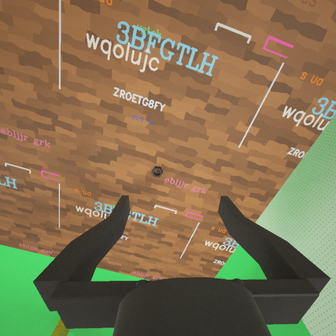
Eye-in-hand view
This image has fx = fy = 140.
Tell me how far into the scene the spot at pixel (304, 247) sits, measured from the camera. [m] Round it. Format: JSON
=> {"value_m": 0.45}
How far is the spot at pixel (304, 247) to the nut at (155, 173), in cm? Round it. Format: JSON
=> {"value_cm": 55}
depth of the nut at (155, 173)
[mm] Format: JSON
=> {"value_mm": 242}
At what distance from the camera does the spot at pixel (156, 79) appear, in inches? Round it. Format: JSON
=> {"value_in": 8}
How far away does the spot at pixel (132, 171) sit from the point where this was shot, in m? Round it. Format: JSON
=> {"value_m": 0.25}
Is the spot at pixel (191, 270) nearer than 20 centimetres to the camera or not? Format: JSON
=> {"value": false}
